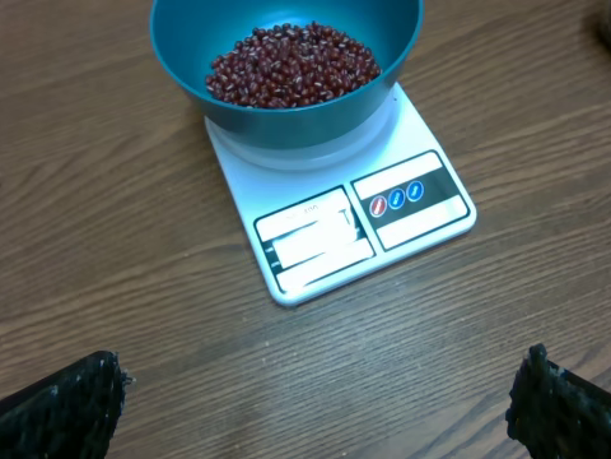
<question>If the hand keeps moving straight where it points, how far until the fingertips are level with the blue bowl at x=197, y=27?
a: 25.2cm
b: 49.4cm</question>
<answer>a</answer>
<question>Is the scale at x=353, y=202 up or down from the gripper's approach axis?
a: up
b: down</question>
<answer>b</answer>
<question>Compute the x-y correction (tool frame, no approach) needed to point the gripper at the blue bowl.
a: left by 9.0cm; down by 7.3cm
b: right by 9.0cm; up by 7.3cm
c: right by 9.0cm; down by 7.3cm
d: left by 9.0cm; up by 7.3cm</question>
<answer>d</answer>
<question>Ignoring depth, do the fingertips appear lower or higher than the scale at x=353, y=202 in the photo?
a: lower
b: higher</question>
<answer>a</answer>
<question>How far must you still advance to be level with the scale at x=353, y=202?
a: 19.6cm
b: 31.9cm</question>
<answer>a</answer>
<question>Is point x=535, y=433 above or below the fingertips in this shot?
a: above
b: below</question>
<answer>b</answer>
